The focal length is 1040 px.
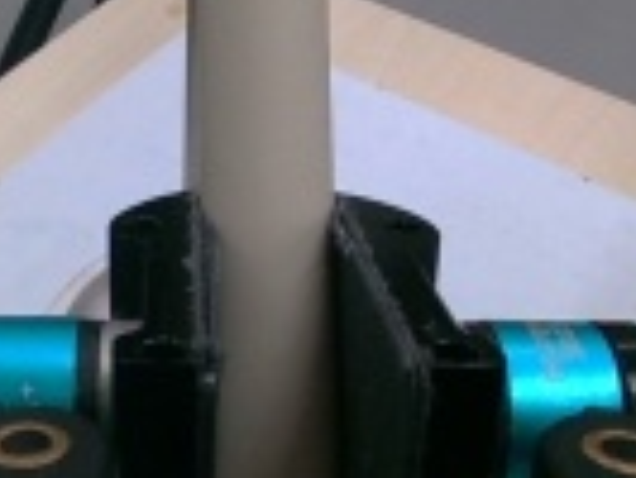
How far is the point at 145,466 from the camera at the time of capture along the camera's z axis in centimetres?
7.6

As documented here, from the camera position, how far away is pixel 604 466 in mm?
73

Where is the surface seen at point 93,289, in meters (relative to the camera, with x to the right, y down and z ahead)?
(-0.108, 0.024, 0.489)

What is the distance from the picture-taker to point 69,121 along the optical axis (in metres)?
0.578

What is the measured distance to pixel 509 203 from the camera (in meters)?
0.576

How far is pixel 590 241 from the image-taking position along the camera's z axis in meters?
0.562

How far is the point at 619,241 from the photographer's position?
1.852ft

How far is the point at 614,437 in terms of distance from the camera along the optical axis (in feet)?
0.248

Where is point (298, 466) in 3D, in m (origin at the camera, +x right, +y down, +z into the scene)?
(-0.002, 0.021, 0.097)

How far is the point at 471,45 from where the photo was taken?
696mm

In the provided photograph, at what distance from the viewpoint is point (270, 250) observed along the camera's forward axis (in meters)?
0.099
